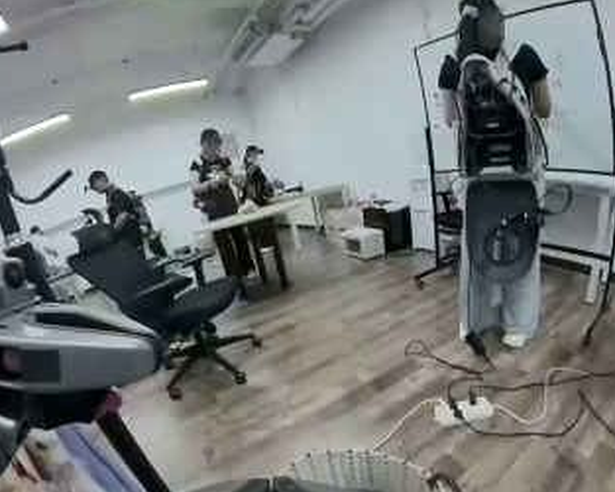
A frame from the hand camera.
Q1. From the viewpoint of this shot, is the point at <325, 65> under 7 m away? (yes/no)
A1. yes

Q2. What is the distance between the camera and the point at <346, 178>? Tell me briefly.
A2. Close to 4.33 m.

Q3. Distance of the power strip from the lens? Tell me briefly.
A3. Estimated at 0.97 m.

